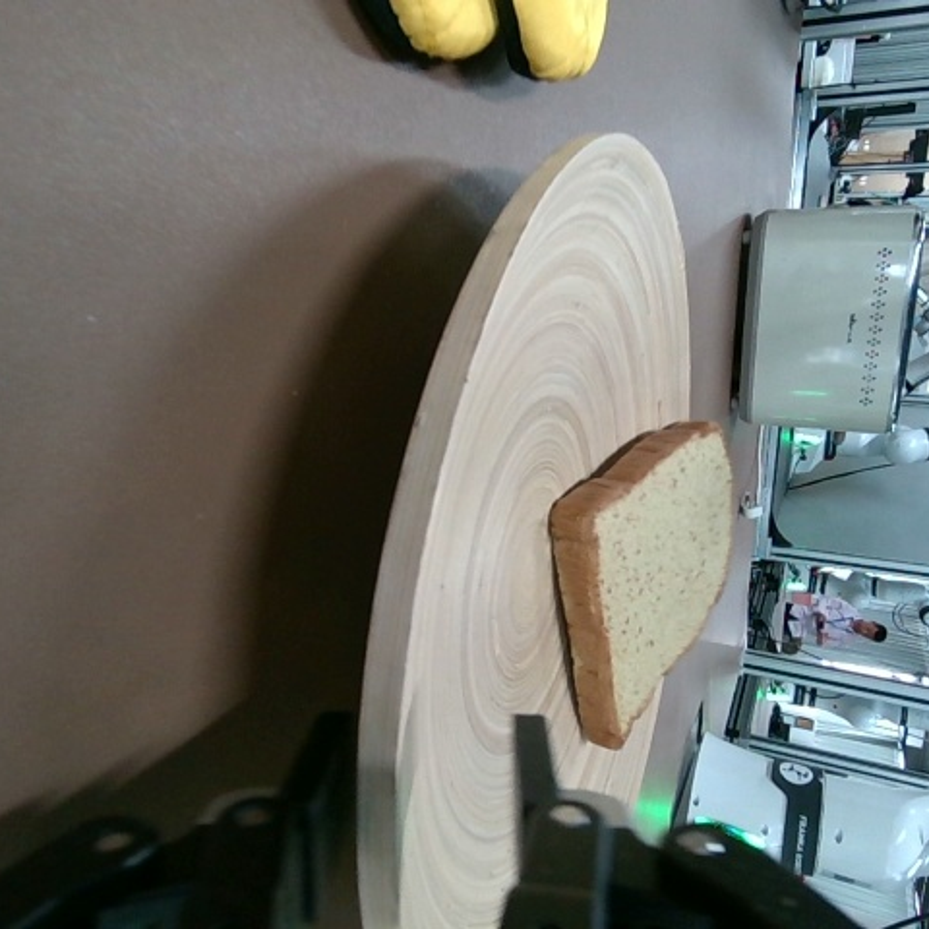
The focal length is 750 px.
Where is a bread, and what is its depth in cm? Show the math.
Pixel: (651, 573)
Opposite edges: (637, 435), (647, 706)
Apparent size = sqrt((647 - 637)**2 + (706 - 435)**2) = 271 px
Physical size ~ 12.2 cm
Distance = focal length * physical size / apparent size = 750 * 12.2 / 271 = 33.8 cm
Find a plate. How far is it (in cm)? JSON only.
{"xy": [531, 386], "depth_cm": 23.8}
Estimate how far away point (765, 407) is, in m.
0.858
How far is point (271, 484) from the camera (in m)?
0.157
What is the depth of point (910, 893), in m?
0.787
